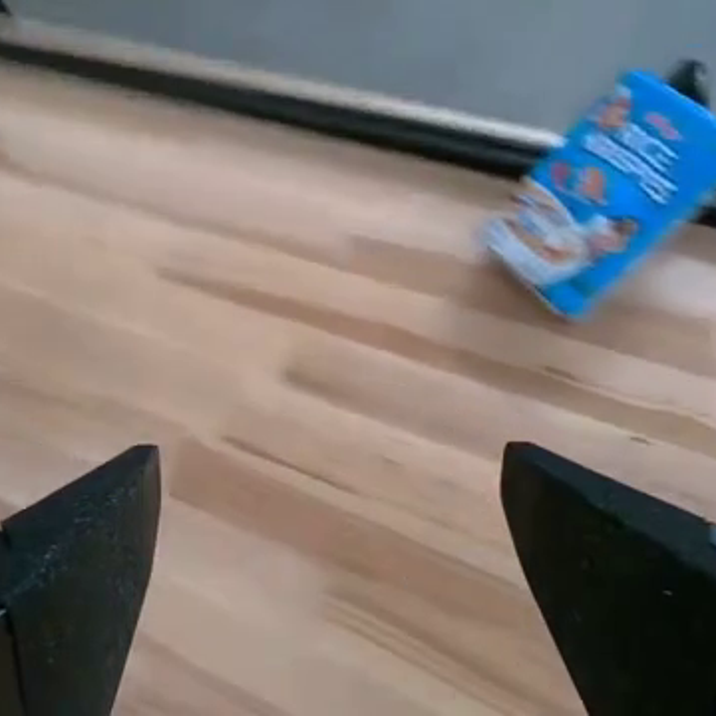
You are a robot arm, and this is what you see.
width of the blue cereal carton at <651, 152> ... 7.7 cm
depth of the blue cereal carton at <651, 152> ... 34.7 cm
